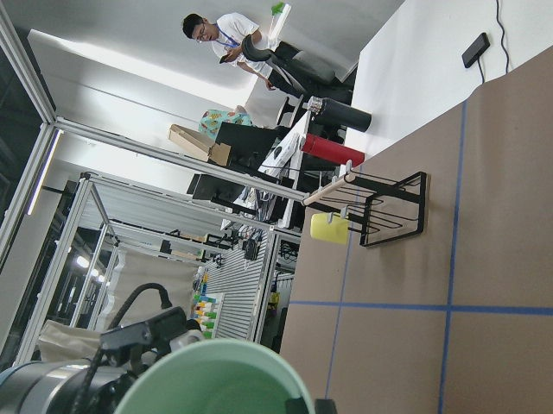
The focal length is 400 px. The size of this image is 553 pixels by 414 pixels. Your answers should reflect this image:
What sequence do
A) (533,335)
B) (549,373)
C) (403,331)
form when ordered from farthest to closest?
1. (403,331)
2. (533,335)
3. (549,373)

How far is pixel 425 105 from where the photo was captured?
1.11 m

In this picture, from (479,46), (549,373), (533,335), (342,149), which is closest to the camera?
(549,373)

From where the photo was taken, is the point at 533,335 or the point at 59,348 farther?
the point at 59,348

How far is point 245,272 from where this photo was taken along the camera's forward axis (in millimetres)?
2318

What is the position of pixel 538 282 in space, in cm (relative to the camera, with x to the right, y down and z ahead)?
(34.6, 10.2, 52.5)

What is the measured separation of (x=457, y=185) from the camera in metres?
0.73

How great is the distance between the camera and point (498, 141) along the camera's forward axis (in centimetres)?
66.1

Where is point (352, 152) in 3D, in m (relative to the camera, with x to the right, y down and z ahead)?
(0.261, -0.185, 1.382)

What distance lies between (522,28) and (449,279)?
22.07 inches

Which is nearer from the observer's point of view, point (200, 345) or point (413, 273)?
point (200, 345)

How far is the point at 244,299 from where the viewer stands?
2.16 m

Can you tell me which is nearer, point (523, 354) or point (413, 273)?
point (523, 354)

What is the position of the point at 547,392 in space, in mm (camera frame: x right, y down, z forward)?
(324, 225, 474)

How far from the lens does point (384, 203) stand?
96.5cm

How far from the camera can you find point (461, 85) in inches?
38.30

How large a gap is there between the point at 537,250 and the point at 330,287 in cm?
64.1

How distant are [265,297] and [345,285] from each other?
3.168 ft

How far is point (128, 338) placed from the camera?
0.840 feet

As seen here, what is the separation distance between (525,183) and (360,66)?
122.6 centimetres

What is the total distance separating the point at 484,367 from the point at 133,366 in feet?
1.68

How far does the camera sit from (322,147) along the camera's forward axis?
4.434ft

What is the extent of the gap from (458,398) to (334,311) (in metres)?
0.48
